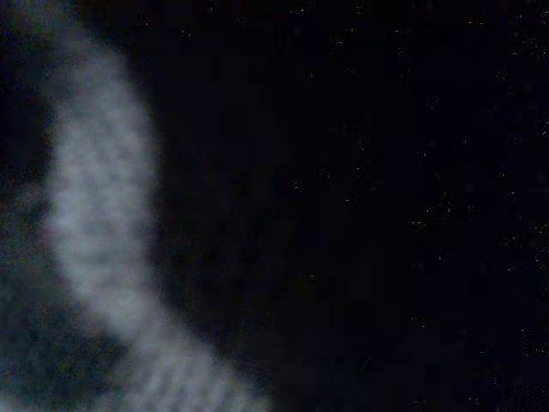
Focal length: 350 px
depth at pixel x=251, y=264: 5.9 cm.
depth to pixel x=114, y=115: 7.4 cm.
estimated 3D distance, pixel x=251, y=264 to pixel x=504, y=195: 5.5 cm.
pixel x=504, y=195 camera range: 7.2 cm.
